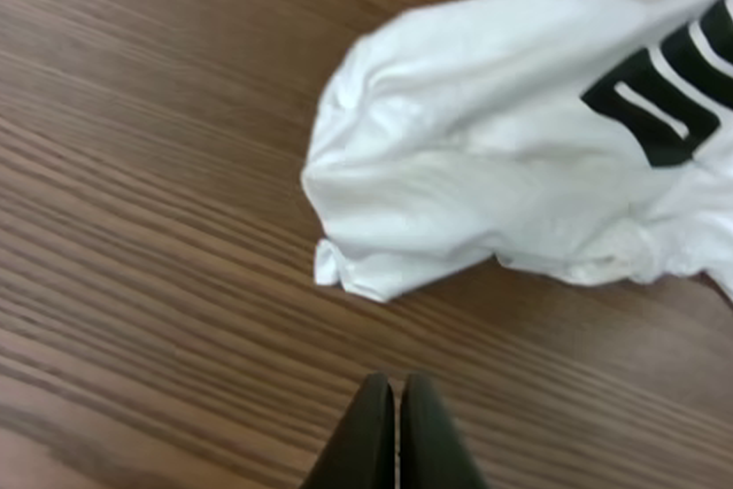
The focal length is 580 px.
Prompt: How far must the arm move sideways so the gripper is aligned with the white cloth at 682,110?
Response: right 15 cm

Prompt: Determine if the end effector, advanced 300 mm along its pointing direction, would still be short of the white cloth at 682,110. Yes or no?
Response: no

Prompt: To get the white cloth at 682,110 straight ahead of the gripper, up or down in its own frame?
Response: down

